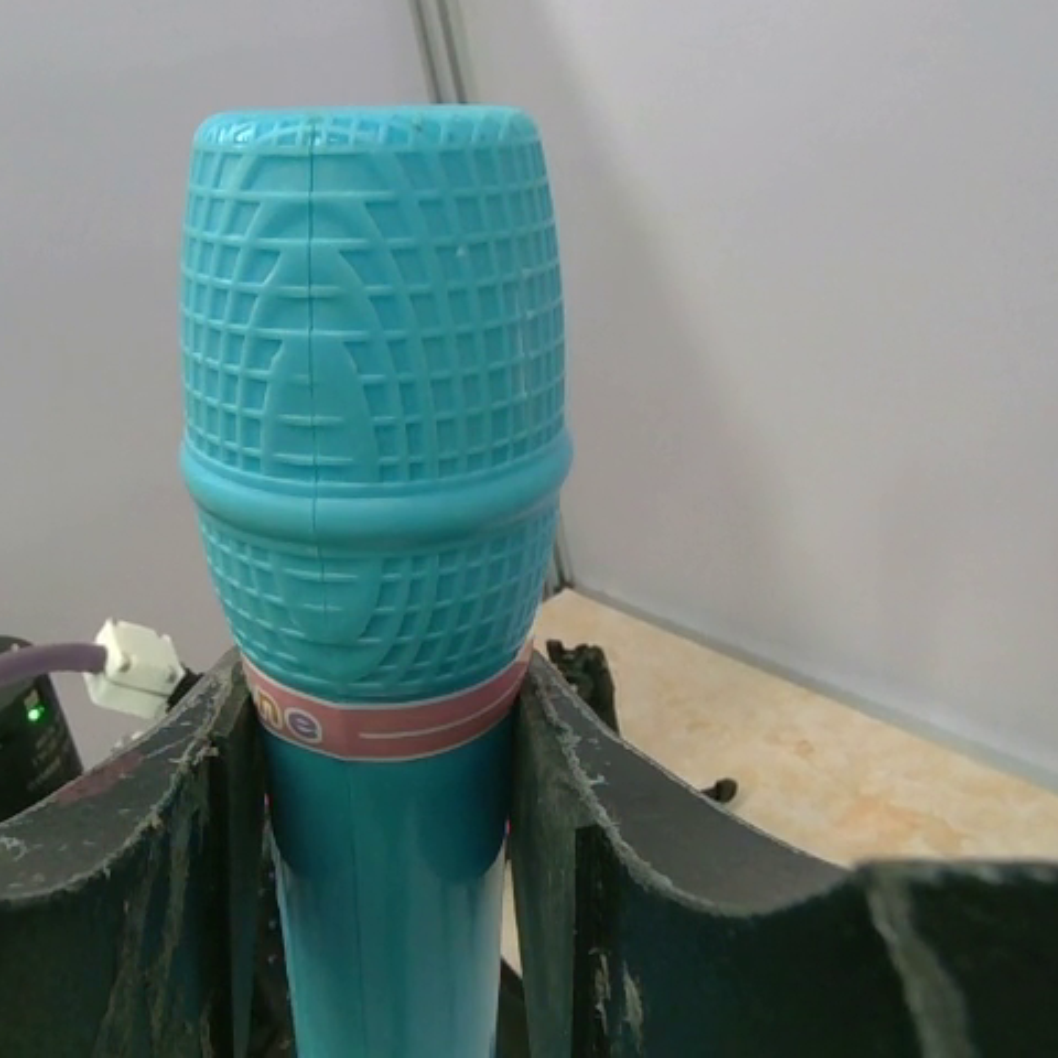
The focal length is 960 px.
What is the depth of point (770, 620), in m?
0.845
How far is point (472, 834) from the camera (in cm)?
12.2
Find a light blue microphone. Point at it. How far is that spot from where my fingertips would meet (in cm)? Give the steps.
Where the fingertips would meet: at (393, 667), depth ≈ 14.9 cm
Light blue microphone: at (375, 452), depth ≈ 9.3 cm
Forward = object depth − fingertip depth = 9.3 − 14.9 = -5.6 cm
Right of the fingertips ≈ 0.0 cm
Down from the fingertips ≈ -2.8 cm
Straight-line distance = √(forward² + right² + down²) = √((-5.6)² + 0.0² + (-2.8)²) = 6.3 cm
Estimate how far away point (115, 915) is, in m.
0.065
